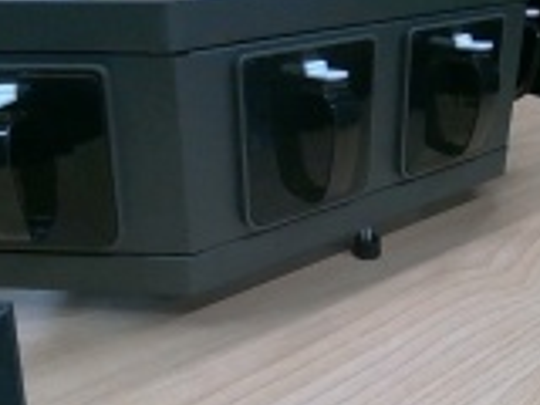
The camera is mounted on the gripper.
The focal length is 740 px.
- How far is the point at 379,322 from me, looking through this camera?
(A) 36.9 inches (B) 24.8 inches (C) 16.6 inches
- (C)
- What's the camera's distance to the point at 227,123?
(A) 14.7 inches (B) 7.8 inches (C) 27.7 inches (D) 4.1 inches
- (A)
- What depth would a depth sensor at the camera report for the point at 443,86?
(A) 9.5 inches (B) 4.8 inches (C) 18.5 inches
- (C)
- The point at 32,325 and the point at 383,194: which is further from the camera?
(A) the point at 383,194 (B) the point at 32,325
- (A)
- the depth at the point at 5,180?
(A) 26.9 inches (B) 55.3 inches (C) 13.1 inches (D) 6.4 inches
- (C)
- The point at 227,123 and the point at 379,322: distance?
(A) 5.8 inches (B) 12.0 inches
- (A)
- At what distance from the camera does the point at 136,396 appear?
(A) 13.8 inches (B) 8.5 inches
- (A)
